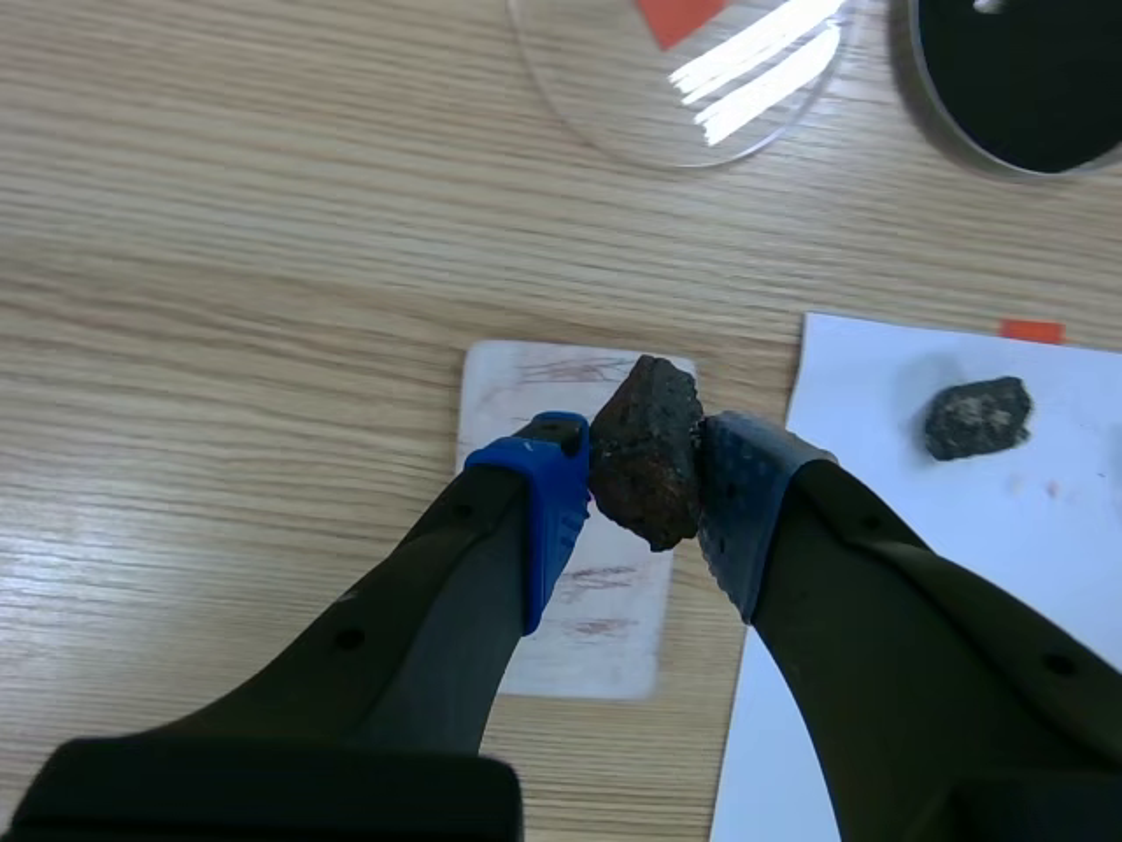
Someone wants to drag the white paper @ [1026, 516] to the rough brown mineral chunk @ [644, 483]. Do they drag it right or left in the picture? left
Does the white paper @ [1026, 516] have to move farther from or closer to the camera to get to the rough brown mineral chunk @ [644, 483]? closer
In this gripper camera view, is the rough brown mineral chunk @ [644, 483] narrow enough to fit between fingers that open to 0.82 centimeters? no
